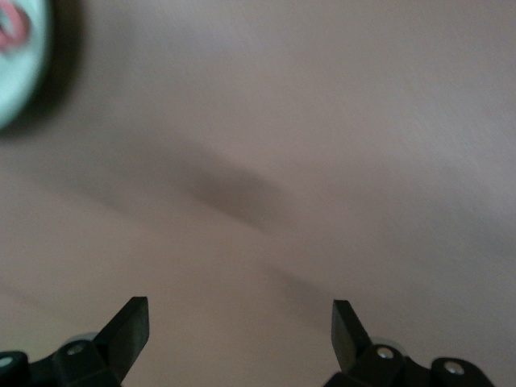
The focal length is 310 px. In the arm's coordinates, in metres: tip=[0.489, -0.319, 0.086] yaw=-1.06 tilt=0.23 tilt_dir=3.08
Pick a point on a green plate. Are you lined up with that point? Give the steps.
Green plate: pixel (17, 64)
Going straight down, the gripper lands at: (261, 242)
Offset right in the image ≈ -0.172 m
Offset up in the image ≈ 0.139 m
Image right, in the arm's axes = (cos(yaw), sin(yaw)) = (cos(-1.06), sin(-1.06)) = (0.489, -0.872)
Image up, in the arm's axes = (-sin(yaw), cos(yaw)) = (0.872, 0.489)
Move = offset right · image right + offset up · image up = -0.172 · (0.489, -0.872) + 0.139 · (0.872, 0.489) = (0.037, 0.218) m
Goal = tip + move = (0.489, -0.319) + (0.037, 0.218) = (0.526, -0.101) m
Distance to move = √(0.037² + 0.218²) = 0.221 m
Lined up (within 0.02 m)? 0.221 ≥ 0.02, so no
